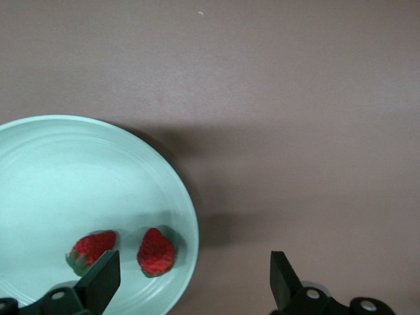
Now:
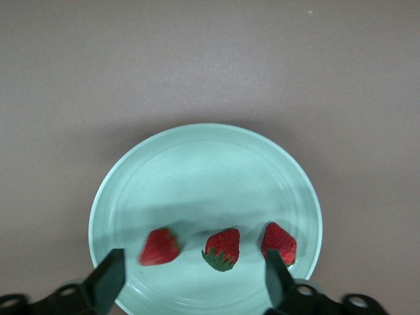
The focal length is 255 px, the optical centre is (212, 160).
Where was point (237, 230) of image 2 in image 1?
[113, 234]
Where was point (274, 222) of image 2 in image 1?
[155, 228]
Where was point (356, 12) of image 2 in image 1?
[248, 18]
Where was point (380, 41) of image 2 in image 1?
[273, 50]
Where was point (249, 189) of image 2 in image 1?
[129, 190]
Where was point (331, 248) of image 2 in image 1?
[220, 258]
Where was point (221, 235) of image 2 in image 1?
[89, 238]
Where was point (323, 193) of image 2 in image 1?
[212, 201]
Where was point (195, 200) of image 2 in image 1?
[69, 198]
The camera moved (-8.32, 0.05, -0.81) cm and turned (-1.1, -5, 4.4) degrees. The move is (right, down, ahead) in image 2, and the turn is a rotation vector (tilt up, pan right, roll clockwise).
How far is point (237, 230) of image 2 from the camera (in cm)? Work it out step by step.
Match in image 1: (113, 234)
Lens distortion: small
Corrected for the turn = (113, 234) rotated by (1.1, 5, -4.4) degrees = (144, 233)
Shift in x = 144 - 237 = -93 px
Pixels from centre = 144 - 212 = -68 px
Depth = (focal length · move right - pixels from centre · move ahead) / shift = (255 · (-8.32) - (-68) · (-0.81)) / (-93) = (-2121.6 - 55.08) / (-93) = -2176.68 / (-93) = 23.4 cm
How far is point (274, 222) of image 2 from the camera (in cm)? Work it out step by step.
Match in image 1: (155, 228)
Lens distortion: small
Corrected for the turn = (155, 228) rotated by (1.1, 5, -4.4) degrees = (183, 225)
Shift in x = 183 - 274 = -91 px
Pixels from centre = 183 - 212 = -29 px
Depth = (focal length · move right - pixels from centre · move ahead) / shift = (255 · (-8.32) - (-29) · (-0.81)) / (-91) = (-2121.6 - 23.49) / (-91) = -2145.09 / (-91) = 23.6 cm
